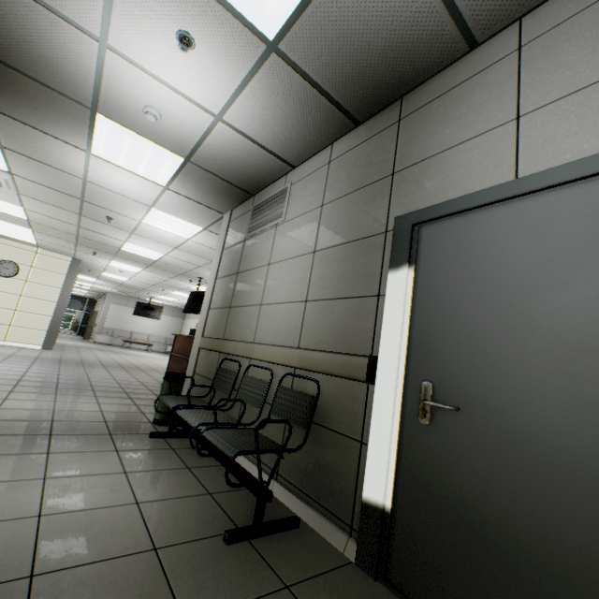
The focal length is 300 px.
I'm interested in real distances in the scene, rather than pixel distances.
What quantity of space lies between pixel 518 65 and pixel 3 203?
9065 millimetres

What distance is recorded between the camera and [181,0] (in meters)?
2.02

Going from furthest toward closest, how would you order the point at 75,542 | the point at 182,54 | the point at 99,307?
1. the point at 99,307
2. the point at 182,54
3. the point at 75,542

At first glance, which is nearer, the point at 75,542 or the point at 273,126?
the point at 75,542

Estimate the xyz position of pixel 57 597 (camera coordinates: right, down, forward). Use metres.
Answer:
(-0.97, 1.19, 1.20)

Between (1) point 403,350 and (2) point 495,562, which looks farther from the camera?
(1) point 403,350

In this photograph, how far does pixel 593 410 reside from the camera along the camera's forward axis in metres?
1.15

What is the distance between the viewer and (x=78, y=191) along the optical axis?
5242 mm

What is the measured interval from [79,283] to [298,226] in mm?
19091

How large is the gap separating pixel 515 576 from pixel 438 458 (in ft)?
1.55

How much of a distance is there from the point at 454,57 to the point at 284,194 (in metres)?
2.01

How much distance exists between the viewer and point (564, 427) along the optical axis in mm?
1199

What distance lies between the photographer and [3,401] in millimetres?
3645

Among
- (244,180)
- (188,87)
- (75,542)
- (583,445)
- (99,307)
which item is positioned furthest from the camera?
(99,307)

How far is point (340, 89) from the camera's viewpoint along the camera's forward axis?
97.0 inches

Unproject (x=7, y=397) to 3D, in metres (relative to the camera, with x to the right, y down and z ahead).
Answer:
(-3.73, 1.25, 3.83)

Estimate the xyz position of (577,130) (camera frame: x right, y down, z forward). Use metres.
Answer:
(1.34, -0.81, 1.44)

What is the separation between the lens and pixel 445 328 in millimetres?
1678

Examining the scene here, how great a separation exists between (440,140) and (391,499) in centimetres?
228

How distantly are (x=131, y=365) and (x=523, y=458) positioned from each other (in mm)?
10908

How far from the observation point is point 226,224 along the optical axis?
4.92 meters

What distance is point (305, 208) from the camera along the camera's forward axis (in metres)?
3.19

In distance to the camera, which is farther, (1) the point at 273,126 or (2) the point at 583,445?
(1) the point at 273,126
